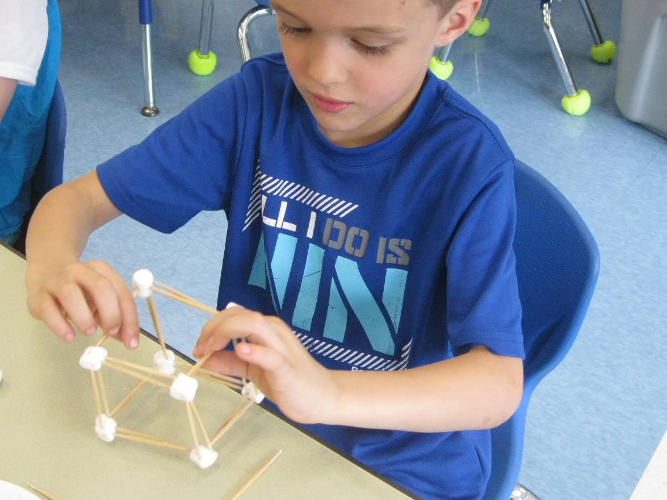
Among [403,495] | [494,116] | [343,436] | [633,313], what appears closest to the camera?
[403,495]

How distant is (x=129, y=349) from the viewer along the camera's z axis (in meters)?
0.69

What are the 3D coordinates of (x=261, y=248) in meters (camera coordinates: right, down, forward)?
(-0.08, 0.00, 0.93)

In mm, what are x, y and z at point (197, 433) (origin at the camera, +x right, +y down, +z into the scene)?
(-108, 147, 641)

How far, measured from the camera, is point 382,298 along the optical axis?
2.82ft

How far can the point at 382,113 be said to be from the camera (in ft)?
2.68

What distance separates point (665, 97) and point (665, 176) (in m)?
0.28

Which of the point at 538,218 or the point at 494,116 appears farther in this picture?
the point at 494,116

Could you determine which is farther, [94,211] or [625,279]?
[625,279]

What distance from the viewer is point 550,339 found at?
896mm

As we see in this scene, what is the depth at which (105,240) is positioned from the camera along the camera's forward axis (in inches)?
74.3

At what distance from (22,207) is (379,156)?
0.62 metres

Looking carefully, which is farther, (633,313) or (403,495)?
(633,313)

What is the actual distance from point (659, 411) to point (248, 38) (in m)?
1.92

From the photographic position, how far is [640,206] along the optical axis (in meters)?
2.18

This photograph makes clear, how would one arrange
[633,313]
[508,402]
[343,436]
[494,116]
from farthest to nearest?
[494,116], [633,313], [343,436], [508,402]

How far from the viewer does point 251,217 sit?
3.03 feet

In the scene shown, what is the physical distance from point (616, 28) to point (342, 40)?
109 inches

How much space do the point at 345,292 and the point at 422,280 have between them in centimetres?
9

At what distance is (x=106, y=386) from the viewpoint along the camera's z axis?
68 centimetres

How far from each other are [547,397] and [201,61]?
5.12 feet

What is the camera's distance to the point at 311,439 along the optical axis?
2.11ft

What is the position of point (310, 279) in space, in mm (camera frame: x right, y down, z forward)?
(-25, 32, 883)
